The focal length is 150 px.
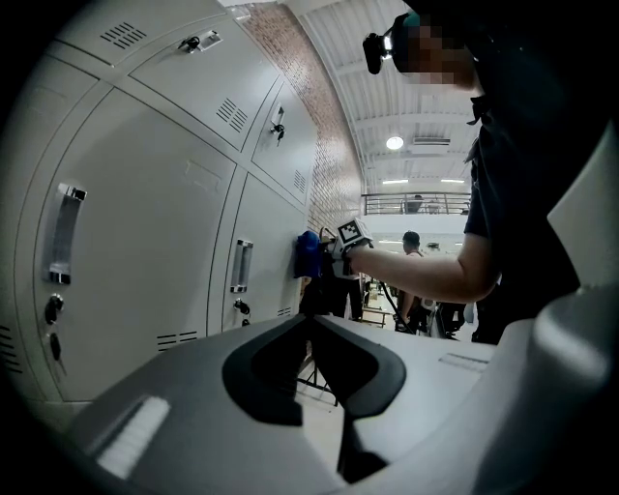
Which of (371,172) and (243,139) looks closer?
(243,139)

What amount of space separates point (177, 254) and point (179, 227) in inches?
1.53

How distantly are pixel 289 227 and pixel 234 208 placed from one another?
0.616 ft

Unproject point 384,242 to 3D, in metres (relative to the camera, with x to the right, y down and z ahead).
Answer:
(2.621, -0.147, 4.826)

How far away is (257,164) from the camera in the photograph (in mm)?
302

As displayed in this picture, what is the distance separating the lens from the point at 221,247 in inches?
9.15

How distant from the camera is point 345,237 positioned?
0.39 meters

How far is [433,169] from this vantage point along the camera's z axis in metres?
3.61

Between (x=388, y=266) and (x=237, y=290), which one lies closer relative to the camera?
(x=237, y=290)

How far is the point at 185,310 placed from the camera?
0.17 meters

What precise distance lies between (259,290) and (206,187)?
0.24m

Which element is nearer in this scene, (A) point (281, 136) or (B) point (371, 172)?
(A) point (281, 136)

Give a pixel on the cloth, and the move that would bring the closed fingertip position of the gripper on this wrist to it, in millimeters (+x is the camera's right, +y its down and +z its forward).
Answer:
(308, 254), offset (-14, -28, 321)

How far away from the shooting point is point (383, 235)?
4.63 metres

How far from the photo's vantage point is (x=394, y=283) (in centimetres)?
32.5

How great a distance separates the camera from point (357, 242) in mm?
376

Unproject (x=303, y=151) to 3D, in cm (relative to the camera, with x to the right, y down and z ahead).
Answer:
(-2.7, -36.4, 50.0)

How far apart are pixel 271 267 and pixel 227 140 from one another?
294mm
